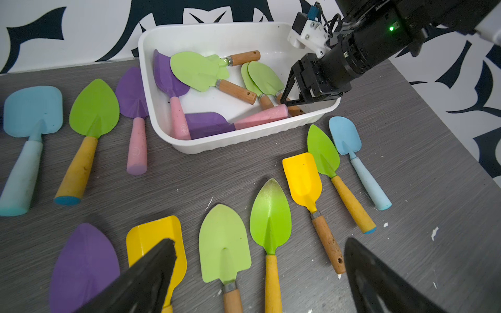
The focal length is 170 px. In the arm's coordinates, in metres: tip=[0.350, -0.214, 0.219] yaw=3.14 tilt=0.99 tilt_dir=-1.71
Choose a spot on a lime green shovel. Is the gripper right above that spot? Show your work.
Lime green shovel: pixel (223, 244)
Where the gripper would land: (230, 251)
Error right in the image ≈ -0.011 m
Error up in the image ≈ 0.010 m
Image right, in the arm's axes = (cos(yaw), sin(yaw)) = (cos(3.14), sin(3.14)) = (-1.000, 0.002)
Image up, in the arm's axes = (-sin(yaw), cos(yaw)) = (-0.002, -1.000)
Move = error right × image right + error up × image up = -0.011 × (-1.000, 0.002) + 0.010 × (-0.002, -1.000) = (0.011, -0.010) m
Goal = tip + move = (0.350, -0.214) + (0.011, -0.010) = (0.361, -0.224) m
Length of the move = √(0.011² + (-0.010)²) = 0.015 m
Lined up (within 0.02 m)? 0.015 < 0.02, so yes
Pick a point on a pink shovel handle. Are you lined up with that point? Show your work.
Pink shovel handle: pixel (138, 159)
Where the gripper would land: (230, 251)
Error right in the image ≈ -0.147 m
Error up in the image ≈ 0.115 m
Image right, in the arm's axes = (cos(yaw), sin(yaw)) = (cos(3.14), sin(3.14)) = (-1.000, 0.002)
Image up, in the arm's axes = (-sin(yaw), cos(yaw)) = (-0.002, -1.000)
Move = error right × image right + error up × image up = -0.147 × (-1.000, 0.002) + 0.115 × (-0.002, -1.000) = (0.147, -0.115) m
Goal = tip + move = (0.350, -0.214) + (0.147, -0.115) = (0.497, -0.329) m
Length of the move = √(0.147² + (-0.115)²) = 0.187 m
Lined up (within 0.02 m)? 0.187 ≥ 0.02, so no
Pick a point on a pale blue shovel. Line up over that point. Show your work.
Pale blue shovel: pixel (343, 129)
Where the gripper would land: (230, 251)
Error right in the image ≈ 0.247 m
Error up in the image ≈ 0.234 m
Image right, in the arm's axes = (cos(yaw), sin(yaw)) = (cos(3.14), sin(3.14)) = (-1.000, 0.002)
Image up, in the arm's axes = (-sin(yaw), cos(yaw)) = (-0.002, -1.000)
Move = error right × image right + error up × image up = 0.247 × (-1.000, 0.002) + 0.234 × (-0.002, -1.000) = (-0.247, -0.234) m
Goal = tip + move = (0.350, -0.214) + (-0.247, -0.234) = (0.103, -0.448) m
Length of the move = √((-0.247)² + (-0.234)²) = 0.340 m
Lined up before the move (within 0.02 m)? 0.340 ≥ 0.02, so no
